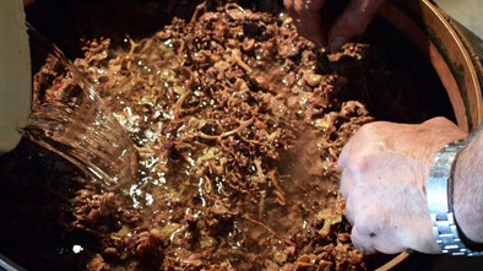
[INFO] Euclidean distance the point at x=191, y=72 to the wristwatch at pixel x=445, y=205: 0.298 metres
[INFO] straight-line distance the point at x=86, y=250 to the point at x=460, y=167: 0.285 metres
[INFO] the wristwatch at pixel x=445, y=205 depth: 0.627 metres
